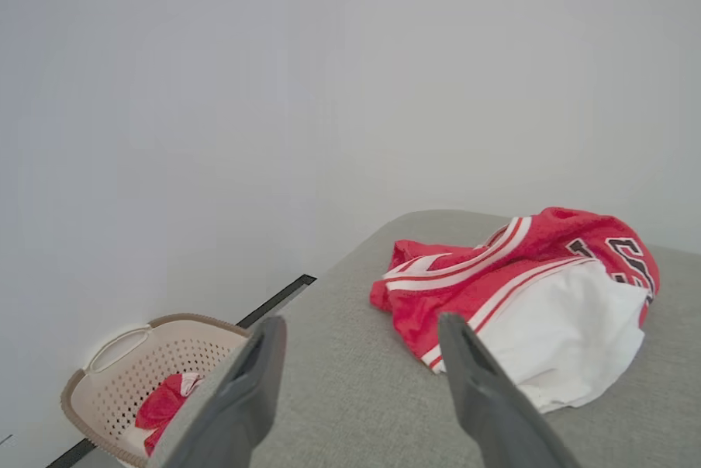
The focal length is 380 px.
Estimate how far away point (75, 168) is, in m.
0.523
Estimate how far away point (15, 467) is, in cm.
56.3
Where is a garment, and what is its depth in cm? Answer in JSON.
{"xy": [549, 288], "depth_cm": 28.3}
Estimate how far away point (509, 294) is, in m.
0.301
